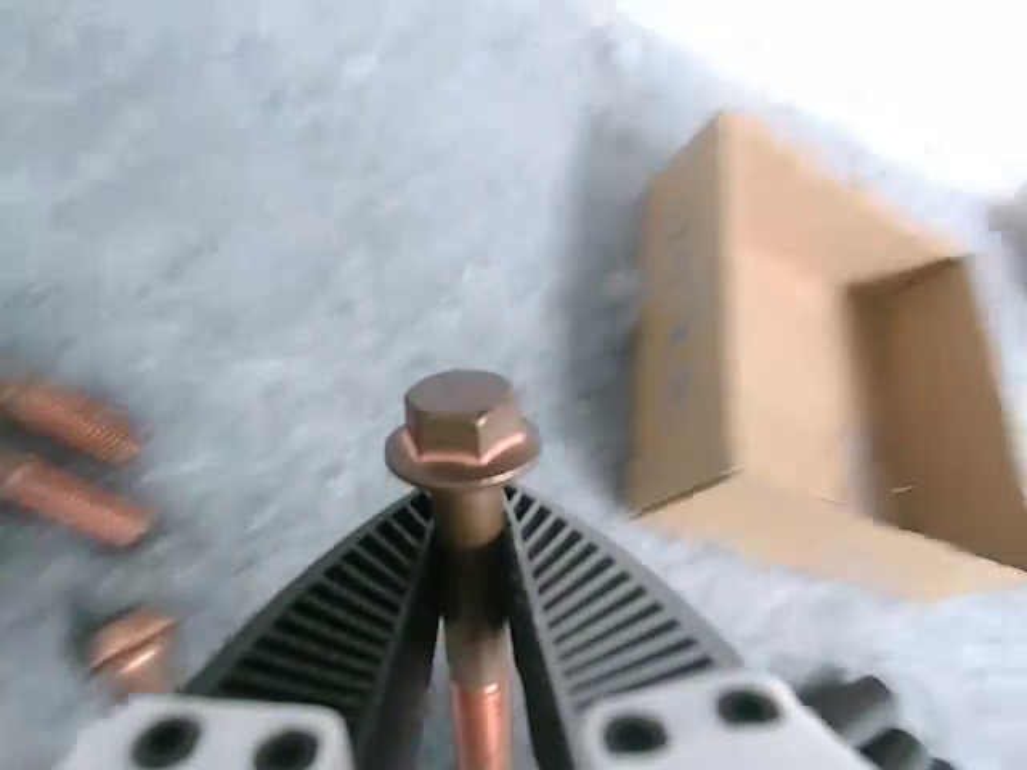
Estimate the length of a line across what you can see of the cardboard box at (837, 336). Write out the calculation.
Actual span ≈ 16.1 cm
Edge pixels: (824, 574), (846, 183)
Apparent span = √((846 − 824)² + (574 − 183)²) = 392 px
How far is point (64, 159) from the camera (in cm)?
20.2
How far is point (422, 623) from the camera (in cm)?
10.5
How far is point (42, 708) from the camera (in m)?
0.151
